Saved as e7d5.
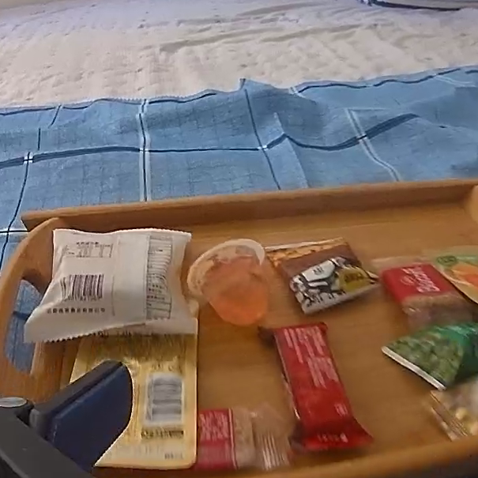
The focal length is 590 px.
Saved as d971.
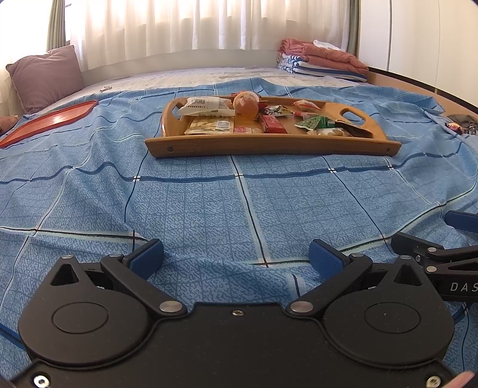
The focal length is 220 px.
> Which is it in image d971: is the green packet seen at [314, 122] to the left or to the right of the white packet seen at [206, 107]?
right
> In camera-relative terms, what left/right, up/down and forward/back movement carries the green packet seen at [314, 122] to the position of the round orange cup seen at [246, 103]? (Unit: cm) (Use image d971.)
10.3 left, 4.6 up and 4.6 forward
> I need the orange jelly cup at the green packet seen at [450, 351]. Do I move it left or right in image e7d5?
right
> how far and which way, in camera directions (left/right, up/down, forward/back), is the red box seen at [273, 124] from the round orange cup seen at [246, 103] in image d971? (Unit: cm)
3.7 right, 5.6 down and 5.8 back
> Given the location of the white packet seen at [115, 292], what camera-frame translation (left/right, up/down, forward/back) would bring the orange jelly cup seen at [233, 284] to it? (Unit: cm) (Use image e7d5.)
6.1 left, 0.3 down and 2.4 back
